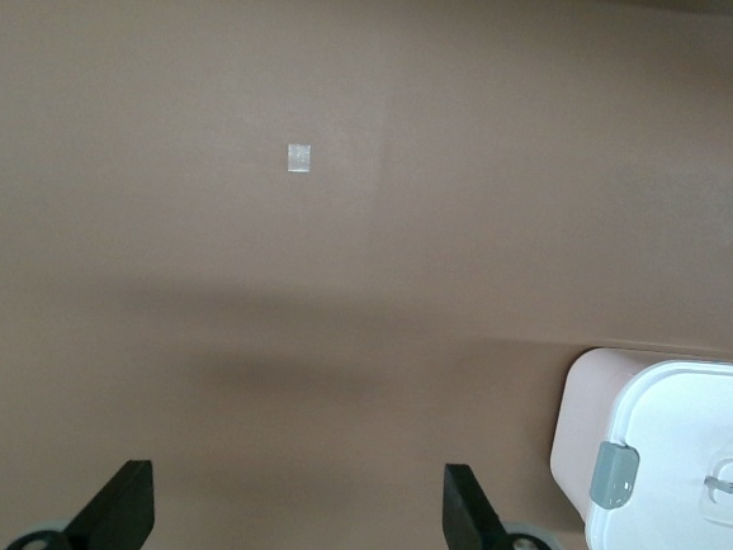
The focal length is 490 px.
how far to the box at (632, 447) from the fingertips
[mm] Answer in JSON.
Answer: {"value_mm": 445}
